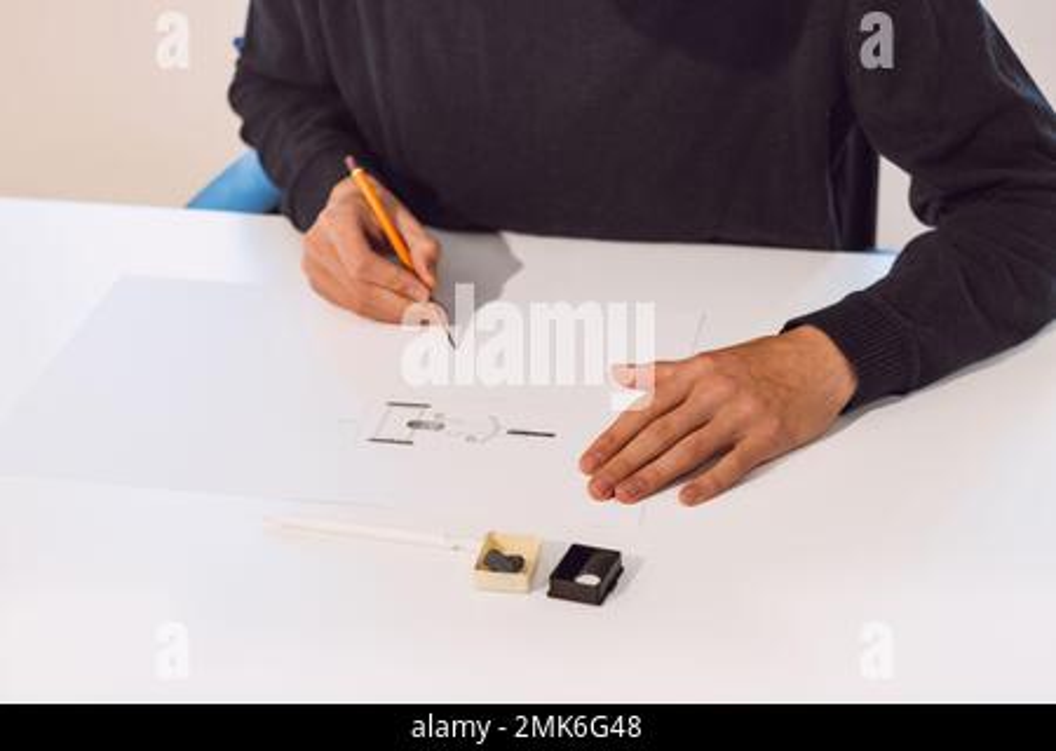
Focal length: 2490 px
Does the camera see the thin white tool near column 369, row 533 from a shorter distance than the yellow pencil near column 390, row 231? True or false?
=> true
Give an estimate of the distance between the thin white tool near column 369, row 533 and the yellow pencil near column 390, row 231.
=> around 0.33 metres
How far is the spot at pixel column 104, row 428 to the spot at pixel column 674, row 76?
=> around 0.50 metres
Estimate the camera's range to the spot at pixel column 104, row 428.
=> around 1.57 metres
